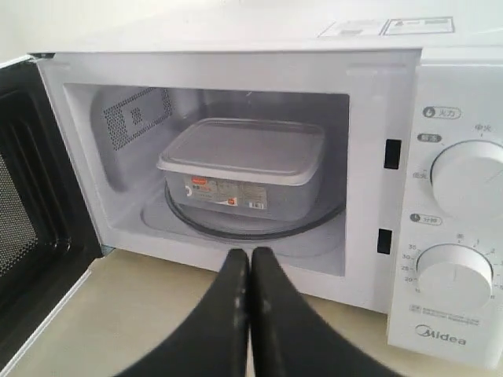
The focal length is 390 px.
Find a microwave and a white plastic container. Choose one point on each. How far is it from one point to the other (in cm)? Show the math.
Microwave: pixel (398, 239), depth ≈ 28.2 cm
White plastic container: pixel (238, 166), depth ≈ 40.7 cm
Offset across the image ≈ 13.2 cm
Depth offset = 40.7 - 28.2 = 12.5 cm
Distance = √(offset across the image² + depth offset²) = √(13.2² + 12.5²) = 18.2 cm
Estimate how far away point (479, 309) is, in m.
0.280
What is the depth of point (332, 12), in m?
0.408
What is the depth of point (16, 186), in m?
0.387
